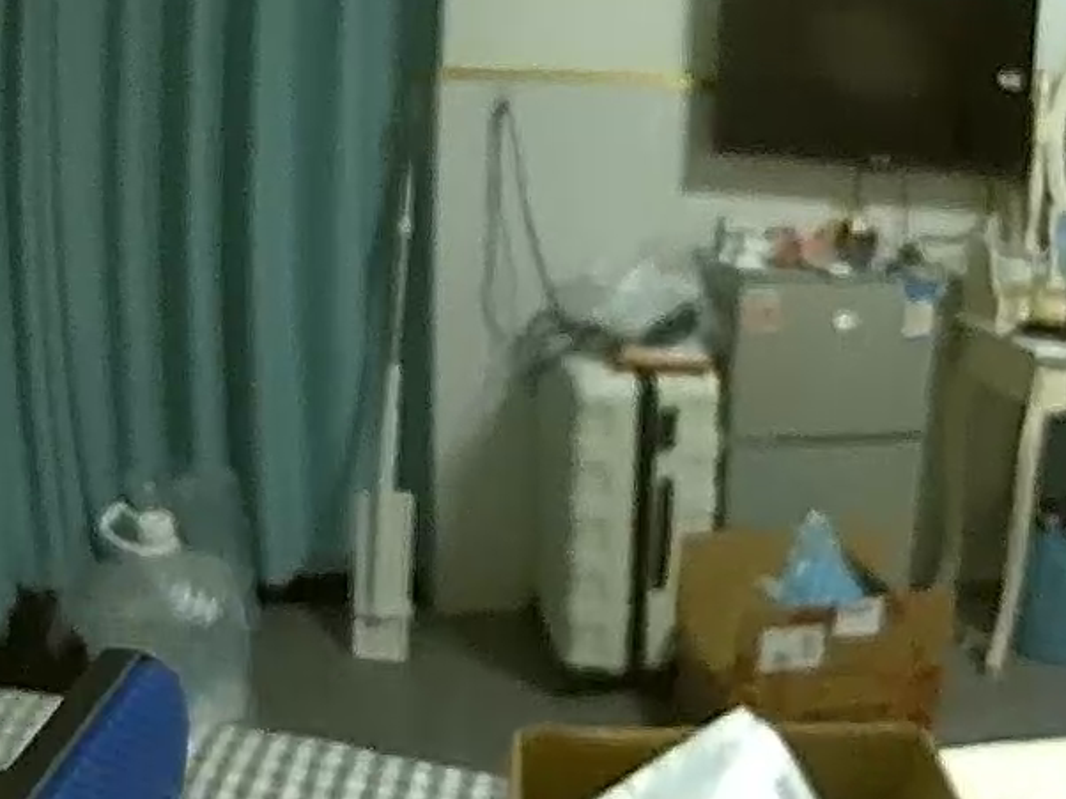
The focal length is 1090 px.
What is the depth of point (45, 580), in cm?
208.7
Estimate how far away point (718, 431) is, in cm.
195.4
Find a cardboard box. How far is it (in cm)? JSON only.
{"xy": [868, 661], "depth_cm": 169.6}
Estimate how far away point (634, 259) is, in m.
2.237
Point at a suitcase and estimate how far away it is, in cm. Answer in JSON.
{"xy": [633, 445], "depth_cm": 188.9}
